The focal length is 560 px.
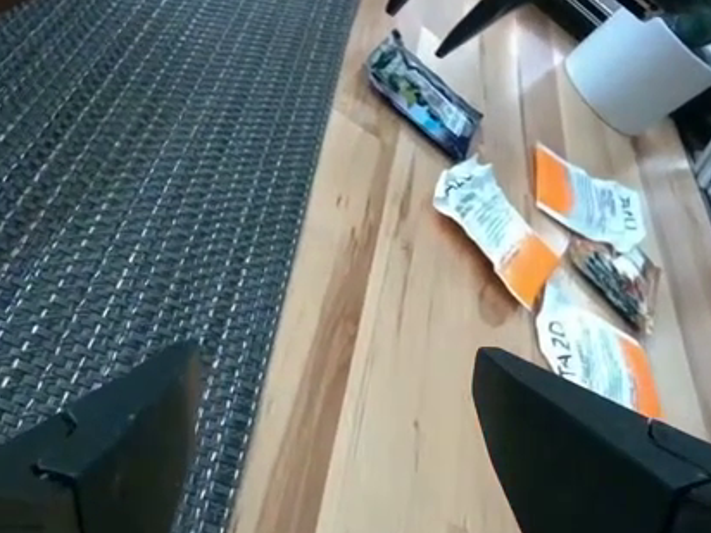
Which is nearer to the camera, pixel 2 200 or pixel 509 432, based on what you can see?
pixel 509 432

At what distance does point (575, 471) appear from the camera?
0.08 metres

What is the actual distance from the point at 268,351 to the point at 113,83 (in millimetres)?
113

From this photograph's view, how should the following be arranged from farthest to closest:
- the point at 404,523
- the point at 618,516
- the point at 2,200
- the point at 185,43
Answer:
the point at 185,43 > the point at 404,523 > the point at 2,200 > the point at 618,516

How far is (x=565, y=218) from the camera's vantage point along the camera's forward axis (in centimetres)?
34.5

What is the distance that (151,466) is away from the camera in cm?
7.4

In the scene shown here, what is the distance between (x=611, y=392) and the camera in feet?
0.89

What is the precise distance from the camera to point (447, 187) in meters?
0.29

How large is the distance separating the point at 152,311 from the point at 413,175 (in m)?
0.16

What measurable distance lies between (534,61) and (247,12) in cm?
28.1

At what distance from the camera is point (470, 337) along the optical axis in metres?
0.24

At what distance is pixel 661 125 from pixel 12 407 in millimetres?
616

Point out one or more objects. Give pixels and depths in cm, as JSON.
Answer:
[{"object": "white pot", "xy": [632, 66], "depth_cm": 46.3}]

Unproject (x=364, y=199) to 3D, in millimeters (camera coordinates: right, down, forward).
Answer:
(3, -29, 247)

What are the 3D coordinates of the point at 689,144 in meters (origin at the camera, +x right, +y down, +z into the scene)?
(0.330, -0.122, 0.590)

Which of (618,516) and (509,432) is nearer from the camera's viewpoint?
(618,516)

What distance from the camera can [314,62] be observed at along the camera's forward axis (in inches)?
11.05

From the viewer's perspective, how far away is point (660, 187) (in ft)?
1.58
